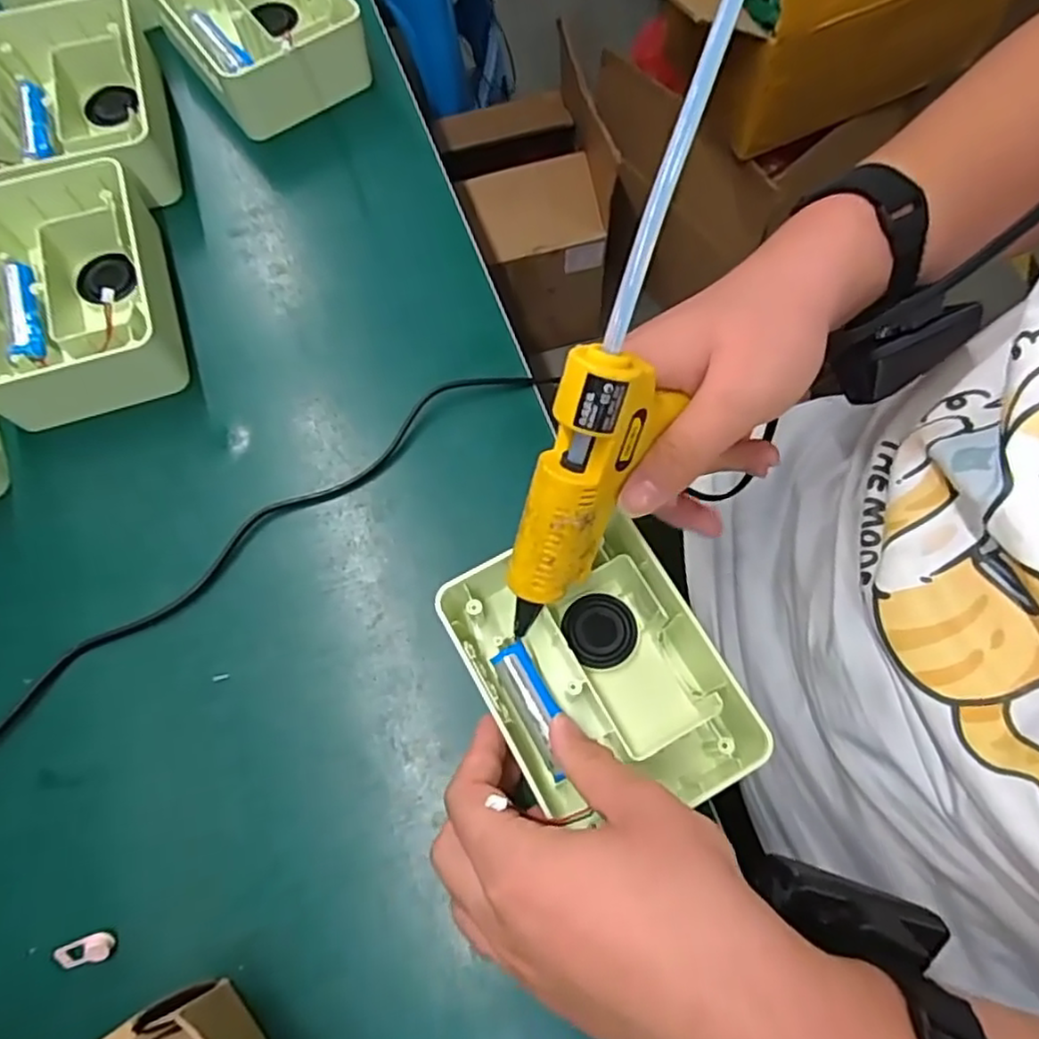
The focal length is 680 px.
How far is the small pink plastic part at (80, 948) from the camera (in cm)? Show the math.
Edges: (56, 963), (117, 939)
True size ≈ 3.0 cm
Size in the image = sqrt((117 - 56)^2 + (963 - 939)^2) = 66 px
Distance from the camera = focal length * true size / size in the image = 680 * 3.0 / 66 = 30.9 cm
